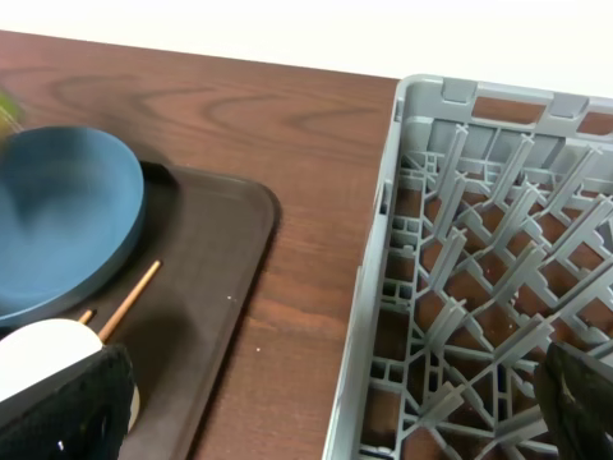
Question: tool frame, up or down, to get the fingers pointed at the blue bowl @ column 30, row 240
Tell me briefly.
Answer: The gripper should go down.

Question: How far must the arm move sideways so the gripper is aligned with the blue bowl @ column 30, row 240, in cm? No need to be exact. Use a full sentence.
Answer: Measured sideways from the fingers, the position of the blue bowl @ column 30, row 240 is 28 centimetres to the left.

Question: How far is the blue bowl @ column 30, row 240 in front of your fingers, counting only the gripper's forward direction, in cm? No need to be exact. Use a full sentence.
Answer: Along where the gripper points, the separation between its tips and the blue bowl @ column 30, row 240 is 27 centimetres.

